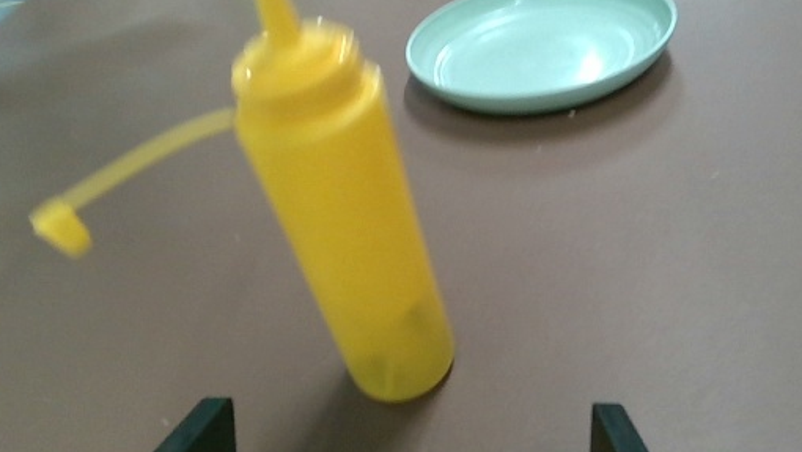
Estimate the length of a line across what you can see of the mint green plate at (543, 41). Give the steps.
Physical size: about 19.1 cm
Edge pixels: (407, 63), (675, 25)
Size in the image = sqrt((675 - 407)^2 + (63 - 25)^2) = 271 px
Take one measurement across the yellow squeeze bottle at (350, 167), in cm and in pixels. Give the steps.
Physical size: about 4.3 cm
Edge pixels: (265, 191), (398, 154)
Size in the image = sqrt((398 - 265)^2 + (191 - 154)^2) = 138 px
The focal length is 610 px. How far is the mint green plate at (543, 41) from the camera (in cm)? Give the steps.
Depth = focal length * physical size / size in the image = 610 * 19.1 / 271 = 43.0 cm
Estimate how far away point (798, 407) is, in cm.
21.8
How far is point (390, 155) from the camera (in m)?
0.196
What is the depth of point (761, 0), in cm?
47.0
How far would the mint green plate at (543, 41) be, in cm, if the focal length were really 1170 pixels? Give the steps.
Depth = focal length * physical size / size in the image = 1170 * 19.1 / 271 = 82.5 cm
